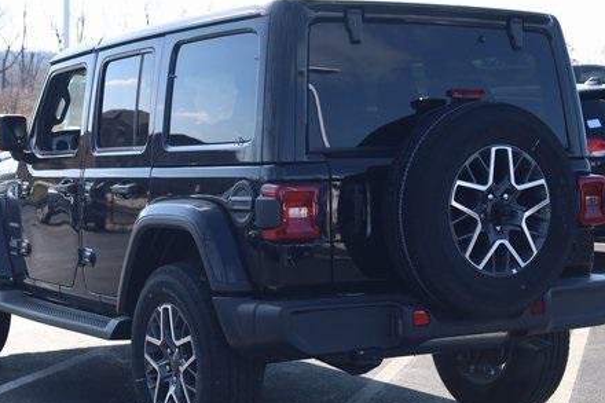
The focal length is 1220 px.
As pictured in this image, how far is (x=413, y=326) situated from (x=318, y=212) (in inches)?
23.8

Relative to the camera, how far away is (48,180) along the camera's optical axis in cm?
704

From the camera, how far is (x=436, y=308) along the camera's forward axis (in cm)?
500

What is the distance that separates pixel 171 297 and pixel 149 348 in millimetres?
386

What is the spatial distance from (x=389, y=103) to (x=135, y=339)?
1.65m

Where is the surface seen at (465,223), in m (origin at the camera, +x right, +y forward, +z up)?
(0.66, 4.99, -0.09)

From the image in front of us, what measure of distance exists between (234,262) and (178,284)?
1.37 feet

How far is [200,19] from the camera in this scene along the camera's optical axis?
5.75m

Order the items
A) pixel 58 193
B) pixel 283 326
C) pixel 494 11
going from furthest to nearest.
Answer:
pixel 58 193 → pixel 494 11 → pixel 283 326

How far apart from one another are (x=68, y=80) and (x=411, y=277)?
3.12m

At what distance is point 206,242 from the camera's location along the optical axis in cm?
512

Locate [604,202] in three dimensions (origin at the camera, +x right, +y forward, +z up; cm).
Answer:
(142, 579, -1)

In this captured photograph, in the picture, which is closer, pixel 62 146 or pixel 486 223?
pixel 486 223

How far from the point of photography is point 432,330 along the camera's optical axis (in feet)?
16.4

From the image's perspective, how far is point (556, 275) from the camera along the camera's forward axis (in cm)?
516

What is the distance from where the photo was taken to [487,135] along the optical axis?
4956mm

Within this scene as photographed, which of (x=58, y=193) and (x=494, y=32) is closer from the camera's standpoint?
(x=494, y=32)

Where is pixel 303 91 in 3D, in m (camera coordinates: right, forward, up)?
(0.00, 5.10, 0.46)

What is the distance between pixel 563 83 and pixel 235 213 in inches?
72.2

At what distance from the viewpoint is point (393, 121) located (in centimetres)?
532

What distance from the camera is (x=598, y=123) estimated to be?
450 inches

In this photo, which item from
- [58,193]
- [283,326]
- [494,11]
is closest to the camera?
[283,326]
